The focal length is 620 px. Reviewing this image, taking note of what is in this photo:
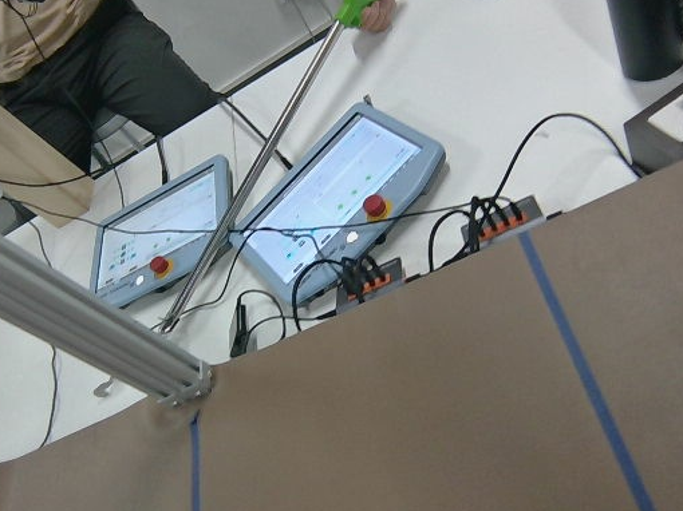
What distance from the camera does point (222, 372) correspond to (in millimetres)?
698

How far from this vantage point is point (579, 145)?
784mm

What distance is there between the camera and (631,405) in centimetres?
48.0

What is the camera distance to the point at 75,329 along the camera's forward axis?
0.558 m

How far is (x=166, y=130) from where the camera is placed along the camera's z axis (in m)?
1.448

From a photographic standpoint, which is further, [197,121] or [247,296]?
[197,121]

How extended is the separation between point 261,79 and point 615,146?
729 millimetres

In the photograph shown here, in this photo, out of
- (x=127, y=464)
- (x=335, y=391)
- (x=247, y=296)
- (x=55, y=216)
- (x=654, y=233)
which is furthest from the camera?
(x=55, y=216)

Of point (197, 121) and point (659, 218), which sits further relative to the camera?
point (197, 121)

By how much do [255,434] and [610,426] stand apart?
13.24 inches

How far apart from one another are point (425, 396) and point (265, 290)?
355 mm

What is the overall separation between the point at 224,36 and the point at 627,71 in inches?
75.53

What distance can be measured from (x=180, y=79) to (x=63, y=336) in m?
1.037

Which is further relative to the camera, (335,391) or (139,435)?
(139,435)

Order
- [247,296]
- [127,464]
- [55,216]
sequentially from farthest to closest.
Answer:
[55,216], [247,296], [127,464]

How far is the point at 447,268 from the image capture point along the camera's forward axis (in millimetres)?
638

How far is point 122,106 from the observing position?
4.768 feet

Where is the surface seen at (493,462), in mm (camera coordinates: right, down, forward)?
(124, 170, 504)

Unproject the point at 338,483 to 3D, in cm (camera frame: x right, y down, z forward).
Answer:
(-0.3, 20.8, 55.6)

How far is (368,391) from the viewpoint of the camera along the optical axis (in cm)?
59.7

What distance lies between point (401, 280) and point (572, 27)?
480mm

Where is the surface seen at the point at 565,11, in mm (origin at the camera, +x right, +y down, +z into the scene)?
(333, -363, 942)

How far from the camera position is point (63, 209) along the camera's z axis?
1.270 meters
